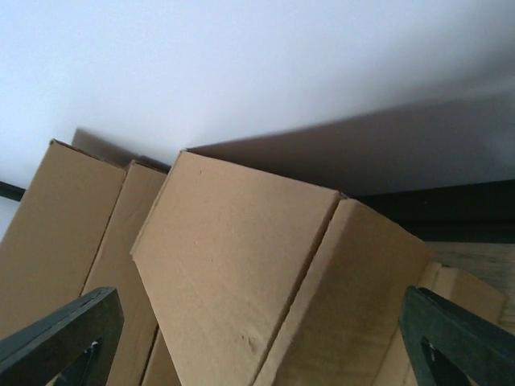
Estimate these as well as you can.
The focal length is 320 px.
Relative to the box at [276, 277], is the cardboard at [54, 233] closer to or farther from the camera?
Farther
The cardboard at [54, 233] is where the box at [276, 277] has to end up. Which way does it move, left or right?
Left
